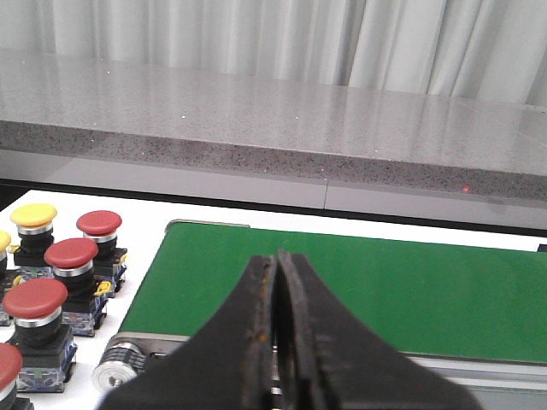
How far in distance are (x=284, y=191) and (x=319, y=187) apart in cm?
5.0

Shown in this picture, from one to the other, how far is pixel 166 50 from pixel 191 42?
0.069 meters

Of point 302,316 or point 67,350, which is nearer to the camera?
point 302,316

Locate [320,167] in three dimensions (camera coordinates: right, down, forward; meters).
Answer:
(0.064, -0.025, 0.571)

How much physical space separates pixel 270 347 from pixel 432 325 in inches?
9.88

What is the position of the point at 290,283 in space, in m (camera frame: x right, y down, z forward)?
(0.004, 0.023, 0.101)

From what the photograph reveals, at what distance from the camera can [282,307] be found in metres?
0.110

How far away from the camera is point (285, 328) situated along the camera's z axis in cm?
10.2

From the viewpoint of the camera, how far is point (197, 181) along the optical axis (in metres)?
0.588

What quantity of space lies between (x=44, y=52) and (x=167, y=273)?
997 millimetres

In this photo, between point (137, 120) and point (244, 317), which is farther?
point (137, 120)

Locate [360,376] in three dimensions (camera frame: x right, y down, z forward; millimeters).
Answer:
(12, 27, 61)

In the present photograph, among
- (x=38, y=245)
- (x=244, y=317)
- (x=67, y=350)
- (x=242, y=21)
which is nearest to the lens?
(x=244, y=317)

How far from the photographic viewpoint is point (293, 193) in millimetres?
595

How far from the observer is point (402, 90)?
112.5cm

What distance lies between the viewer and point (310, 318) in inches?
3.21

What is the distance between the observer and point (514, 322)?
314mm

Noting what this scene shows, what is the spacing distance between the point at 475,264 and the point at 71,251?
0.347 metres

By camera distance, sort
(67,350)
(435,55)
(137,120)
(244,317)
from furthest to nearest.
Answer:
(435,55) > (137,120) > (67,350) > (244,317)

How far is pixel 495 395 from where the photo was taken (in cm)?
28.9

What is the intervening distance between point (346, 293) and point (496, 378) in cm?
11.2

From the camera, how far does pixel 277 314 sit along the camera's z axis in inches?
4.50
